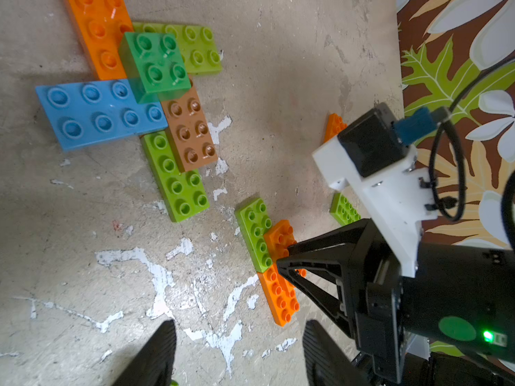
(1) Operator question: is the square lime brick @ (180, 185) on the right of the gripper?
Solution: Nope
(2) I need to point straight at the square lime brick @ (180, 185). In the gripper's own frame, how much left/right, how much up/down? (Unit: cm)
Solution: 4.7 centimetres to the left and 2.1 centimetres up
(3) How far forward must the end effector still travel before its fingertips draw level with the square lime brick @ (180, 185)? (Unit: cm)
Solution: ~9.7 centimetres
